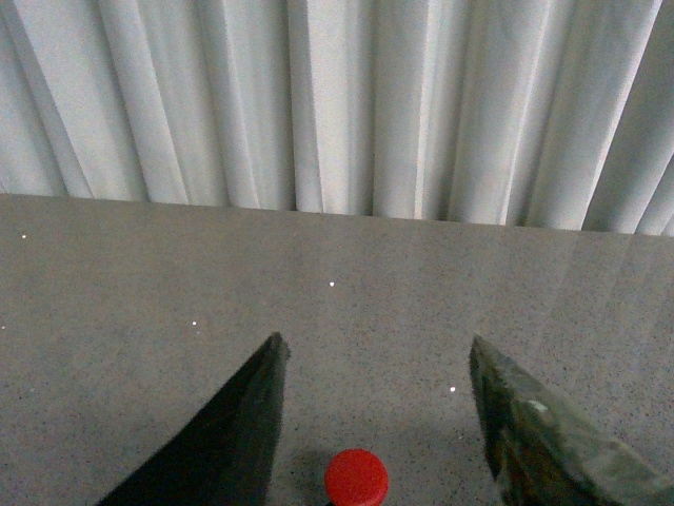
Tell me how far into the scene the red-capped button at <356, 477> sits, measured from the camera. ~9.6 inches
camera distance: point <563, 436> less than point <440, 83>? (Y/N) Y
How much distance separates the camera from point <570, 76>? ~21.8 inches
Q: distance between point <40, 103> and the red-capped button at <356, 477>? ~28.4 inches
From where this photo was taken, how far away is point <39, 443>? ~13.7 inches
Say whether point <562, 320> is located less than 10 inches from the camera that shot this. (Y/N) N
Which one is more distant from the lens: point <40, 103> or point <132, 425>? point <40, 103>
